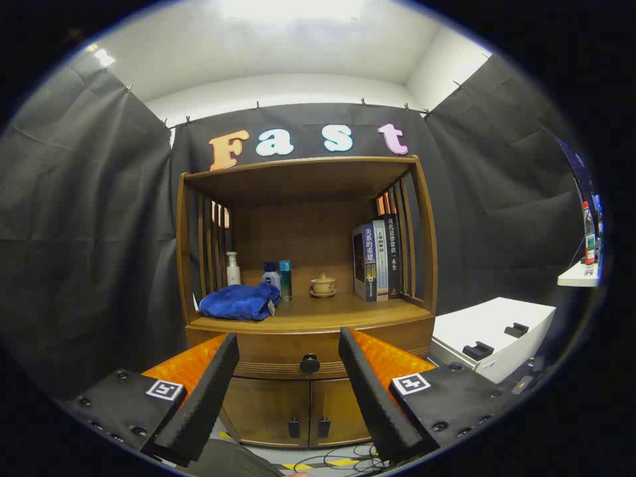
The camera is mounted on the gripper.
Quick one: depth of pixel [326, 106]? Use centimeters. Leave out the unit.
131.9

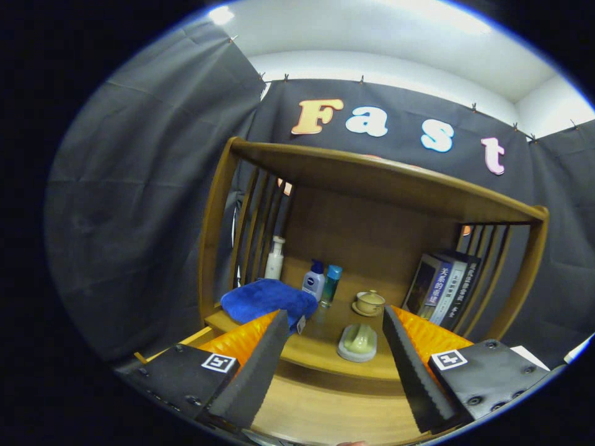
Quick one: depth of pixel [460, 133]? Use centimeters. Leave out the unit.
79.2

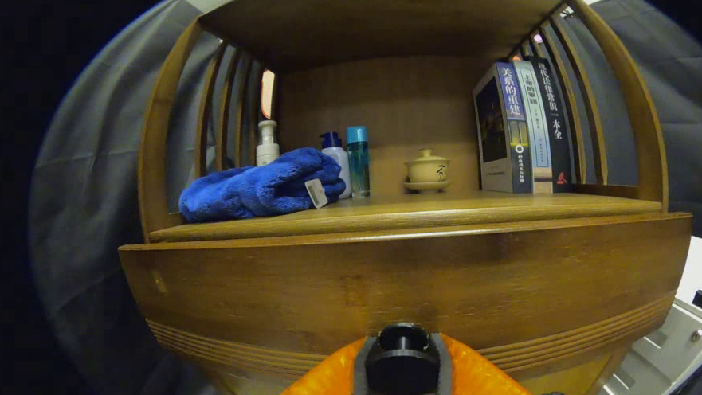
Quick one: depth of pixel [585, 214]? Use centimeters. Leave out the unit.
14.2

